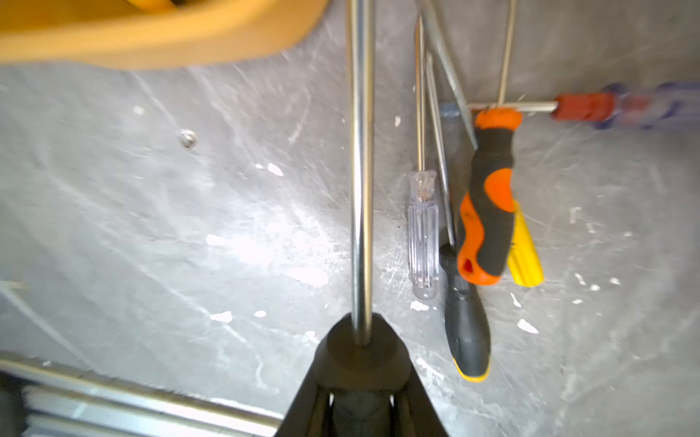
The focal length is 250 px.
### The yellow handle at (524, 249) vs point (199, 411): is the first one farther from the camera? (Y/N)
N.

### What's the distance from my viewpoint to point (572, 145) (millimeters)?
140 mm.

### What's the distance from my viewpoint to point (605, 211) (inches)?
5.9 in.

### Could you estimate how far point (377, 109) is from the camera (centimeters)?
13.5 cm.

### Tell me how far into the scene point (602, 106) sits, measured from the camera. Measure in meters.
0.121 m.

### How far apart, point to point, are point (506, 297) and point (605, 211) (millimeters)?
76 mm.

